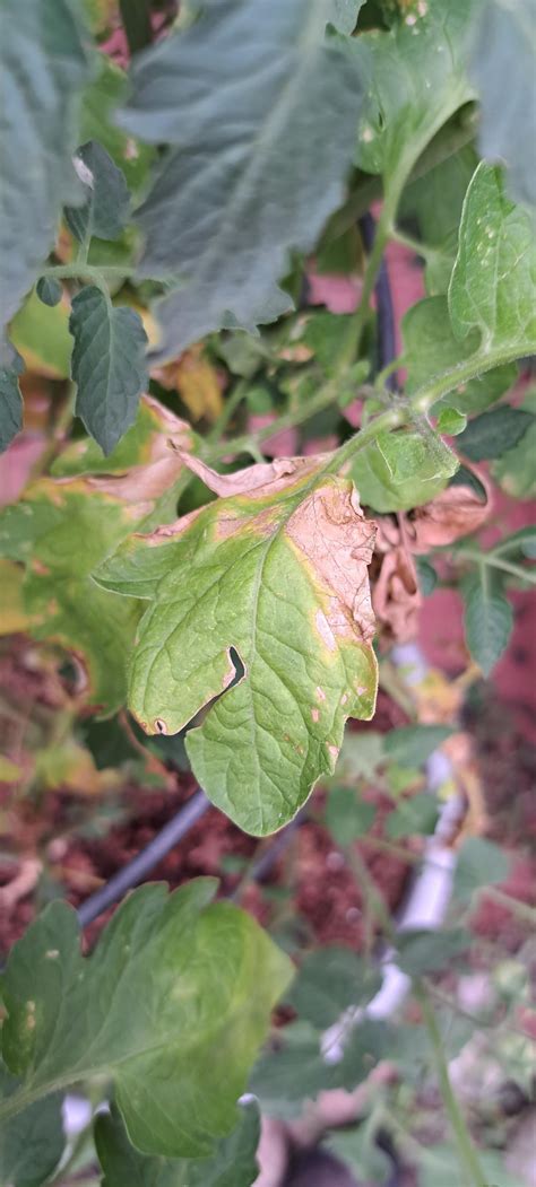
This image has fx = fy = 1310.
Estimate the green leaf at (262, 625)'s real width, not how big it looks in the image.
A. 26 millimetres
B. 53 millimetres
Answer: B. 53 millimetres
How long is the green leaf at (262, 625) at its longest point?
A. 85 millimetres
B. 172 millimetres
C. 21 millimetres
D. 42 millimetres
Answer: A. 85 millimetres
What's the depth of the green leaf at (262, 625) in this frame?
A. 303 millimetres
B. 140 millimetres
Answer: A. 303 millimetres
